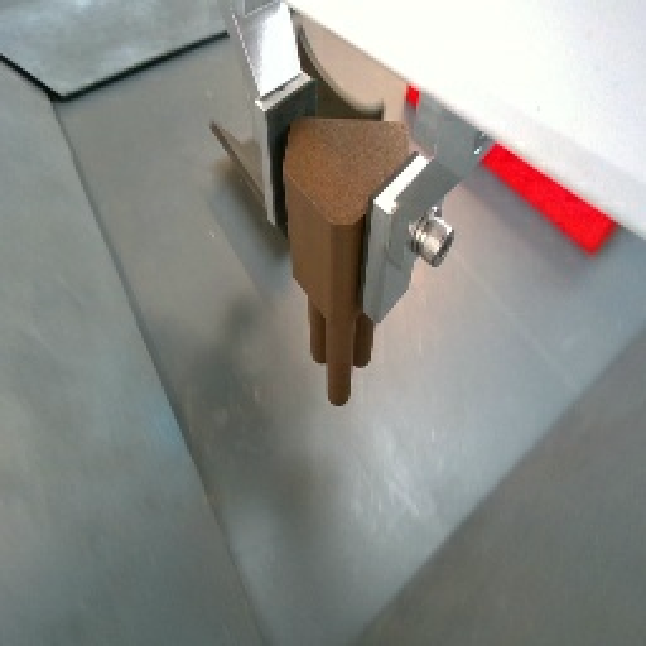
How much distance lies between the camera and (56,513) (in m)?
0.184

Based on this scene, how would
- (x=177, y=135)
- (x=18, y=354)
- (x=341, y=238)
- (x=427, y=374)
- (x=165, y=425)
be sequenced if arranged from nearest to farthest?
(x=341, y=238), (x=18, y=354), (x=165, y=425), (x=427, y=374), (x=177, y=135)

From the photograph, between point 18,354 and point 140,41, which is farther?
point 140,41

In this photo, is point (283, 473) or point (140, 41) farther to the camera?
point (140, 41)

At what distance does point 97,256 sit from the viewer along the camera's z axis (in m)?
0.319

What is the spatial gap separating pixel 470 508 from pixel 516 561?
0.050m

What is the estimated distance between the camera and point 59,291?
270 millimetres

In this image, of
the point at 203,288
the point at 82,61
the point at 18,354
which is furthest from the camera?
the point at 82,61

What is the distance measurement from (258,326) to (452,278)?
0.542 feet

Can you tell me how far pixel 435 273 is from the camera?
0.336m

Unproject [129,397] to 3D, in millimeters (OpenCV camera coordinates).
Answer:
(-120, 36, 253)

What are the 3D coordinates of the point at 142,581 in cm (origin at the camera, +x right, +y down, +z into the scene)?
(-8.4, 9.4, 19.0)

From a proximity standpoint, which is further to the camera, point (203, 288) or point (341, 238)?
point (203, 288)

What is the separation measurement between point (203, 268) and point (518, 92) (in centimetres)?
30.3

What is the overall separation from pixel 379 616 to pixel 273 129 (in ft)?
0.648

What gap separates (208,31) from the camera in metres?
0.496

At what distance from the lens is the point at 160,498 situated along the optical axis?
0.223 meters

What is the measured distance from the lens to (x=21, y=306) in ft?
0.797

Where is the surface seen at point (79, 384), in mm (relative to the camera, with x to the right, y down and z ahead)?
(-142, 28, 235)

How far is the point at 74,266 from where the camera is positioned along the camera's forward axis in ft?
0.968

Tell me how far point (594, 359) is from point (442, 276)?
12.2 cm

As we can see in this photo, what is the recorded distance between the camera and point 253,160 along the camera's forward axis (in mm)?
376

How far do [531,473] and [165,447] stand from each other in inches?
9.01
